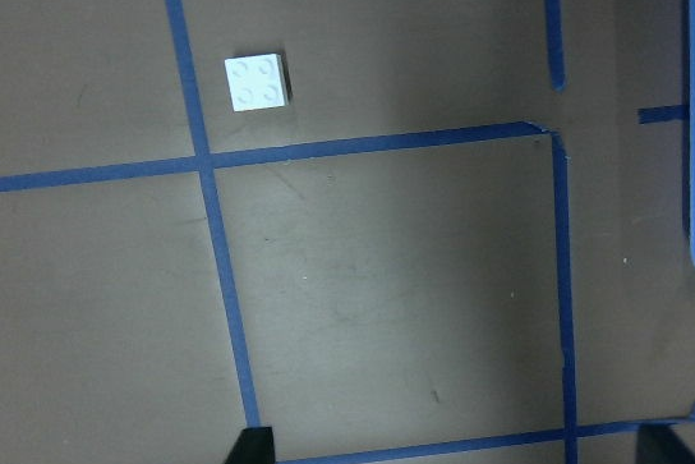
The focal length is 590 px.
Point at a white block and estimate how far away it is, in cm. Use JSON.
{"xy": [257, 76], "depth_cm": 36.8}
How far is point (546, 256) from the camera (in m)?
0.426
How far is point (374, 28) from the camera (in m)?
0.381
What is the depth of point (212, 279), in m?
0.417
